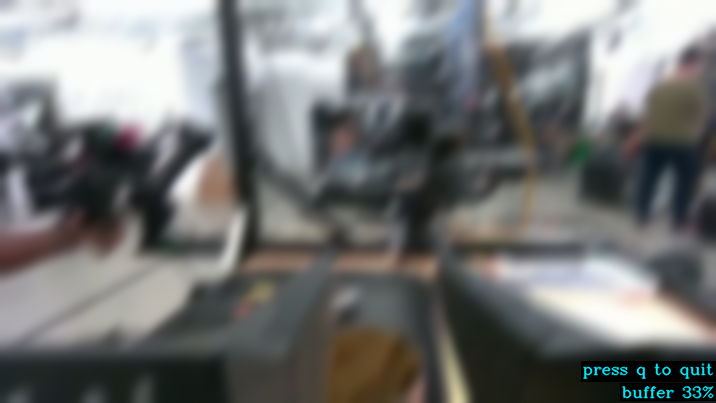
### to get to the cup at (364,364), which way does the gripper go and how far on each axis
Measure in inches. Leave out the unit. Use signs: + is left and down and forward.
0.1, 6.2, 4.7

